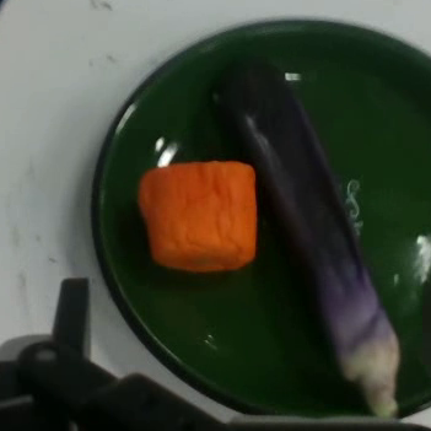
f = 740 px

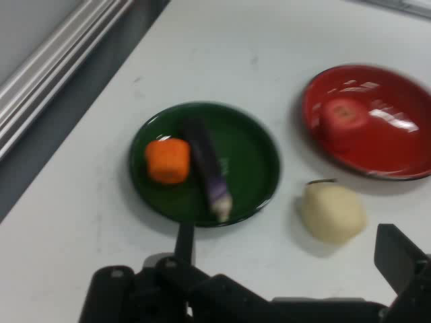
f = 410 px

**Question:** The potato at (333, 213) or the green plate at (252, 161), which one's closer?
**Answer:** The potato, it seems.

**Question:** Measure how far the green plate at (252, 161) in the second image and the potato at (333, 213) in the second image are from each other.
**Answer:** Roughly 14.6cm in a straight line.

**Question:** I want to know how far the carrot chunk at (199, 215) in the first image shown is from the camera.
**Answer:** Roughly 37.4cm.

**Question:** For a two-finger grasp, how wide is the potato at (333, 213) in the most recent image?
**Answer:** Approximately 8.2cm.

